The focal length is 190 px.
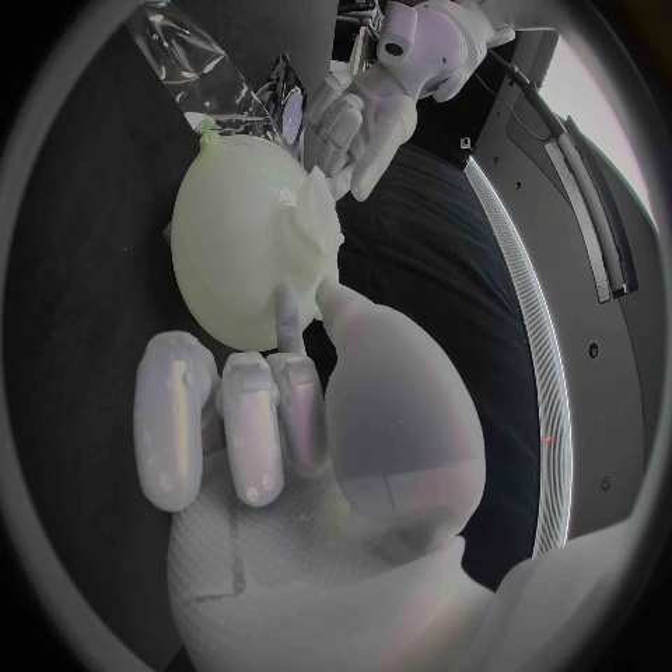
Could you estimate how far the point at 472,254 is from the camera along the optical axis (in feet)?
3.62

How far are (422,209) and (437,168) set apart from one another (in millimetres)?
973

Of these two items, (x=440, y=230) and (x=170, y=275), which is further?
(x=440, y=230)

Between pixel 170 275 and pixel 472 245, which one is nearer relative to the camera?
pixel 170 275

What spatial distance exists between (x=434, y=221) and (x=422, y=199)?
0.684ft

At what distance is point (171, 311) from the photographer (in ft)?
0.51

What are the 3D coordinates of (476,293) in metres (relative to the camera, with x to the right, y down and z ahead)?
(0.929, -0.217, 0.980)

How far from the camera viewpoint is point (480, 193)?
152.4 centimetres

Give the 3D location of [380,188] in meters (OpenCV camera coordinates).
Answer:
(0.342, -0.820, 1.133)

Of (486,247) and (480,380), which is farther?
(486,247)

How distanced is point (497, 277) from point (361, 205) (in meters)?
1.14

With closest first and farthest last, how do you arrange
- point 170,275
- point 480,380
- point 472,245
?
1. point 170,275
2. point 480,380
3. point 472,245

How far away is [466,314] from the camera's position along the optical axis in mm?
909

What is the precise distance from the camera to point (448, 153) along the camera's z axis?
1749mm

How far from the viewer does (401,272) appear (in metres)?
0.90

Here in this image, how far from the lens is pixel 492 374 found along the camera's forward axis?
32.64 inches

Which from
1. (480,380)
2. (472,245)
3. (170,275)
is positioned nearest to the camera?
(170,275)

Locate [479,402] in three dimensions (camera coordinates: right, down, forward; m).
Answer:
(0.761, 0.274, 0.767)

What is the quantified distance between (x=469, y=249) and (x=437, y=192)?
544mm

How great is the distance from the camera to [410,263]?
927 millimetres

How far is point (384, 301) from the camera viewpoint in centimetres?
82.4

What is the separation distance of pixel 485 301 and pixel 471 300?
15.5 cm

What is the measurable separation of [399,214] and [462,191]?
4.066 feet
